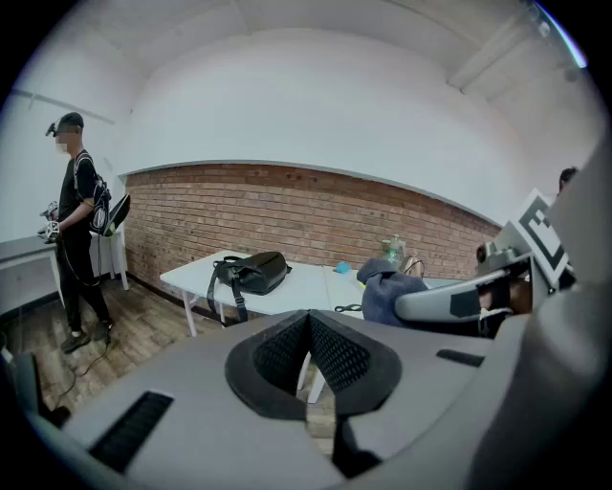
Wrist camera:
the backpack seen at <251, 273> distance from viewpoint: 56 cm
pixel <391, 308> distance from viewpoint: 13 cm
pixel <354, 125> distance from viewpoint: 79 cm
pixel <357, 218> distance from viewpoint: 102 cm
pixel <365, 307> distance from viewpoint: 15 cm
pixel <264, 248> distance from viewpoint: 109 cm
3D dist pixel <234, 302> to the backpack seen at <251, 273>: 13 cm
